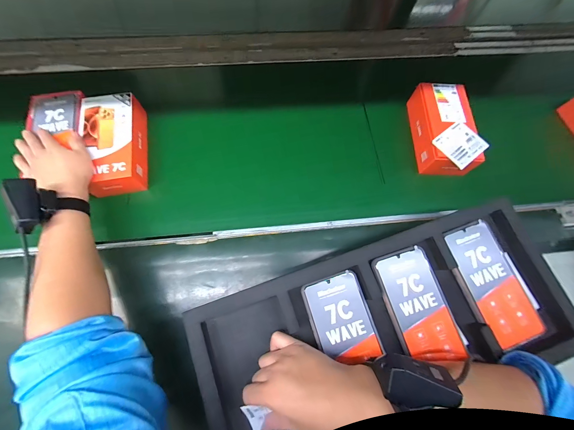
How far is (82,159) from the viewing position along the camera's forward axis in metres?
0.391

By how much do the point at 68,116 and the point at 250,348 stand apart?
0.515 meters

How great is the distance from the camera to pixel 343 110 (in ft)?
1.937

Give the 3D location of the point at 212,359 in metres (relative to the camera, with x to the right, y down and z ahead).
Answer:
(-0.098, 0.190, 0.321)

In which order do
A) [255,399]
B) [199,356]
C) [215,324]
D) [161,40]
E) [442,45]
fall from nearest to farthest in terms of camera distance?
[255,399] < [199,356] < [215,324] < [161,40] < [442,45]

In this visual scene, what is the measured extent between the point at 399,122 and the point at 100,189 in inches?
24.47

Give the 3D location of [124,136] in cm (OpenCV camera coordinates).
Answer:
(-28.7, -13.9, 43.3)

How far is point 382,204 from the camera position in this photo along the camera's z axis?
1.801 feet

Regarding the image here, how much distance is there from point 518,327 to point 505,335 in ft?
0.070

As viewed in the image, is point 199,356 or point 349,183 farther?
point 349,183

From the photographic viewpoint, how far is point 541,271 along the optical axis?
0.337 metres

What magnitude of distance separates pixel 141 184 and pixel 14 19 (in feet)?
3.190

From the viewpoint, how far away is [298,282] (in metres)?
0.337

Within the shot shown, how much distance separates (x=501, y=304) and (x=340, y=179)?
390mm

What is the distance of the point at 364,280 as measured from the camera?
1.081 feet

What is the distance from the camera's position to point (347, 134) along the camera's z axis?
1.907 feet

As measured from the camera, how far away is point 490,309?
32.9cm

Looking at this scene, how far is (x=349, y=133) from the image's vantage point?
57.5cm

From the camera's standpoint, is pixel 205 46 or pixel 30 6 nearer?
pixel 205 46

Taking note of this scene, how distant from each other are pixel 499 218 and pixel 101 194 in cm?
64.6

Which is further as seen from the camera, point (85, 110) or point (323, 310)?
point (85, 110)

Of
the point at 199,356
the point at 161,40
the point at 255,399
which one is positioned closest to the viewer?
the point at 255,399

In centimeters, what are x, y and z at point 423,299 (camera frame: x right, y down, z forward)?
(18.5, 11.4, 33.0)
